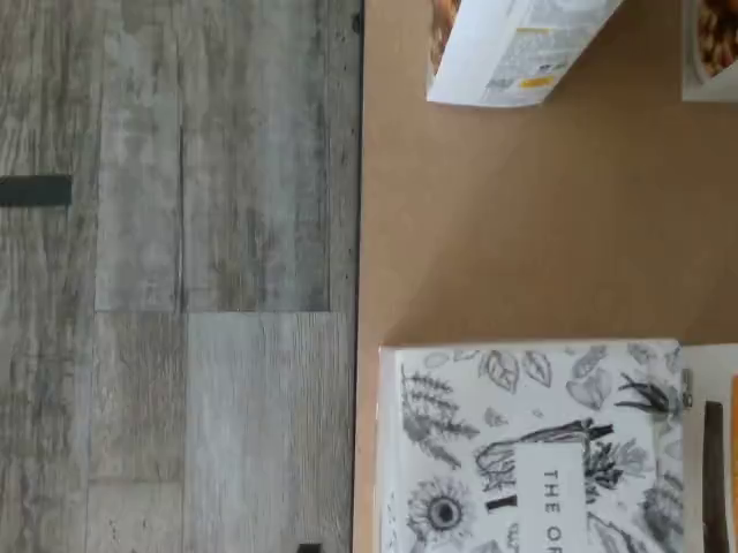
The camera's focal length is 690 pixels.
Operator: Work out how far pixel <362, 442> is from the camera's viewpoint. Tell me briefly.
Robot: 33.2 cm from the camera.
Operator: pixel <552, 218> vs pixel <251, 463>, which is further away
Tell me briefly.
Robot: pixel <251, 463>
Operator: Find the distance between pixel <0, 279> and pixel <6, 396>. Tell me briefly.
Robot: 6.7 cm or so.
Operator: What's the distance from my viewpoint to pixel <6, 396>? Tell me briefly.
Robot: Maybe 39.9 cm.
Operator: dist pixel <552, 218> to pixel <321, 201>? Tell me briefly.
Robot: Best guess: 14.2 cm.
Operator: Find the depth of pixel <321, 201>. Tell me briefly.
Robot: Depth: 41.6 cm.
